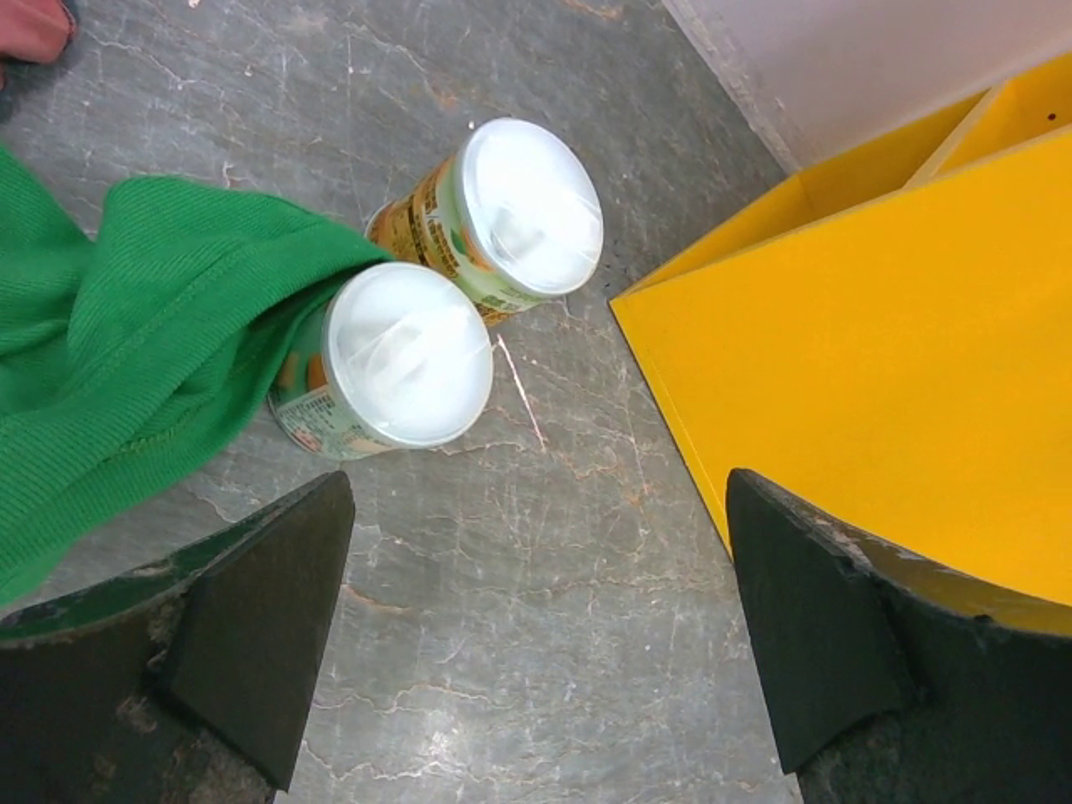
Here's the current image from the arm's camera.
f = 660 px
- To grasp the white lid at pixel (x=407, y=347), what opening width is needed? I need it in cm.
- Just about 6.7cm.
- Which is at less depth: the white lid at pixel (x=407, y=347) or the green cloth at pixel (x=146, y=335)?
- It's the green cloth.
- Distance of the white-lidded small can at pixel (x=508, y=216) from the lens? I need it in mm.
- It's 259mm away.
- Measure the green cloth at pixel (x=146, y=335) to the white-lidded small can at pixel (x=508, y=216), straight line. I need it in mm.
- approx 134mm
